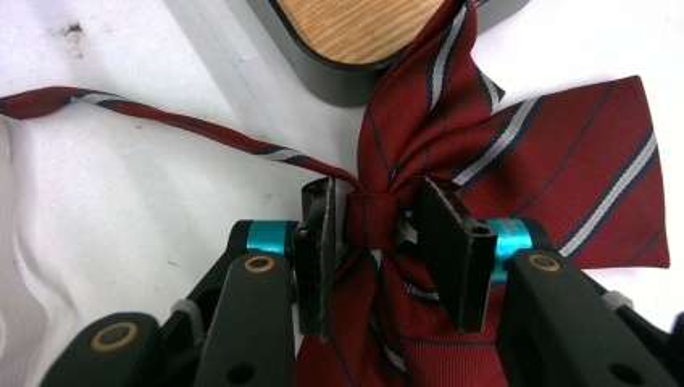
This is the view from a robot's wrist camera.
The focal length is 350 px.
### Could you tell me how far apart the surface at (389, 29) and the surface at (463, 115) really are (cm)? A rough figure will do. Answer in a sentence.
The Euclidean distance from the surface at (389, 29) to the surface at (463, 115) measures 4cm.

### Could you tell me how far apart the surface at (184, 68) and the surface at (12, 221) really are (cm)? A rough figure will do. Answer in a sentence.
The Euclidean distance from the surface at (184, 68) to the surface at (12, 221) measures 7cm.

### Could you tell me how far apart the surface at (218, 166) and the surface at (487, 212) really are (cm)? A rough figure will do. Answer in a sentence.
The Euclidean distance from the surface at (218, 166) to the surface at (487, 212) measures 8cm.

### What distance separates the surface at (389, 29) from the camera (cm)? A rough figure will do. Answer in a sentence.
Seen from the camera, the surface at (389, 29) lies at a depth of 11cm.

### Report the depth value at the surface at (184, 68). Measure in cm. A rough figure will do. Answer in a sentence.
The surface at (184, 68) appears at a camera distance of 12cm.

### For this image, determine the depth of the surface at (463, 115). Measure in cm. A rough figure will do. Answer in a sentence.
The distance from the camera to the surface at (463, 115) is 10cm.

